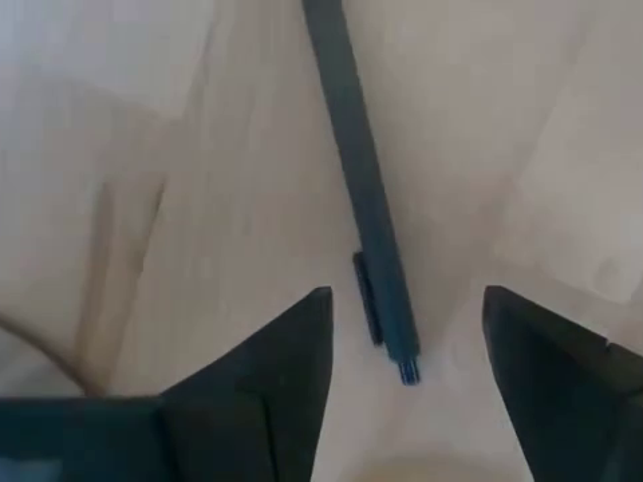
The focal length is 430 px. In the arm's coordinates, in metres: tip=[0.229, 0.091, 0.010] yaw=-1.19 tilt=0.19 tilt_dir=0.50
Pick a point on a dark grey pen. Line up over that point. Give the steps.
Dark grey pen: at (362, 188)
Going straight down, the gripper lands at: (403, 308)
Gap right in the image ≈ -0.012 m
Gap up in the image ≈ 0.030 m
Image right, in the arm's axes = (cos(yaw), sin(yaw)) = (cos(-1.19), sin(-1.19)) = (0.372, -0.928)
Image up, in the arm's axes = (-sin(yaw), cos(yaw)) = (0.928, 0.372)
Move = gap right * image right + gap up * image up = -0.012 * (0.372, -0.928) + 0.030 * (0.928, 0.372) = (0.023, 0.022) m
Target = tip + move = (0.229, 0.091) + (0.023, 0.022) = (0.252, 0.113) m
Distance to move = sqrt(0.023^2 + 0.022^2) = 0.032 m
Lined up before moving (within 0.02 m)? 0.032 >= 0.02, so no
